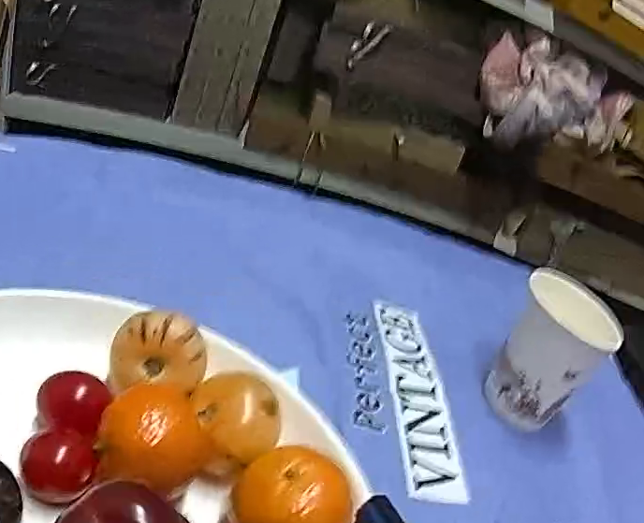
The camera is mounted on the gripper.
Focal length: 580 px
the surface at (439, 402)/the surface at (492, 512) farther from lens = The surface at (439, 402)
the surface at (641, 363) distance from lens = 129.6 cm
the surface at (276, 287) depth (from camera) = 39.5 cm
the surface at (639, 478) or the surface at (397, 441) farther away = The surface at (639, 478)
the surface at (641, 363) to the surface at (276, 287) dist = 126.4 cm
the surface at (300, 294) distance to camera = 39.7 cm
